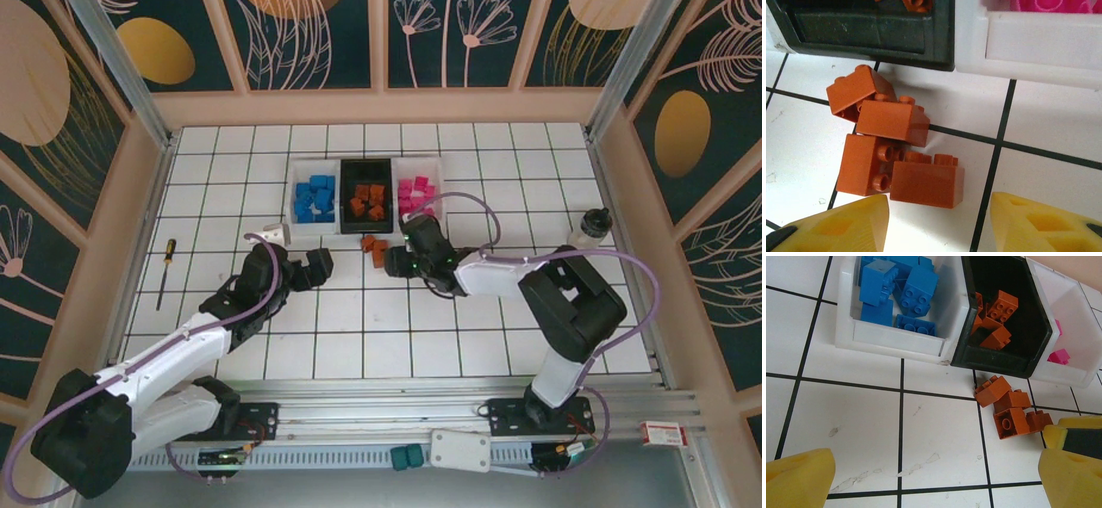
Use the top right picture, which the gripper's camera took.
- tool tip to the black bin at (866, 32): 10.1 centimeters
